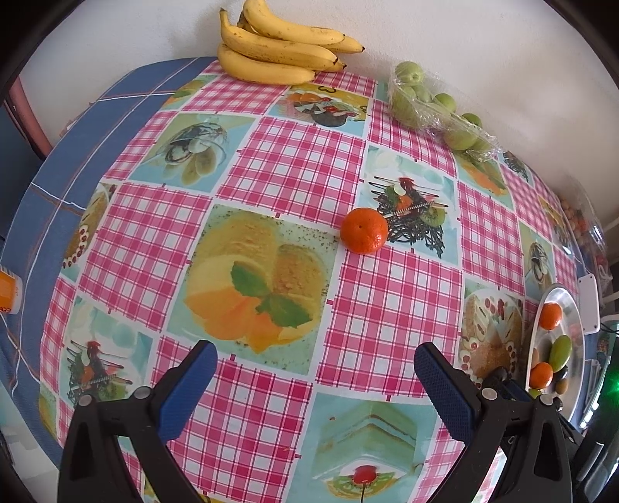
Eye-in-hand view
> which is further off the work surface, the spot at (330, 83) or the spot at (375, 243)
the spot at (375, 243)
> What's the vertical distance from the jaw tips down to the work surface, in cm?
4.2 centimeters
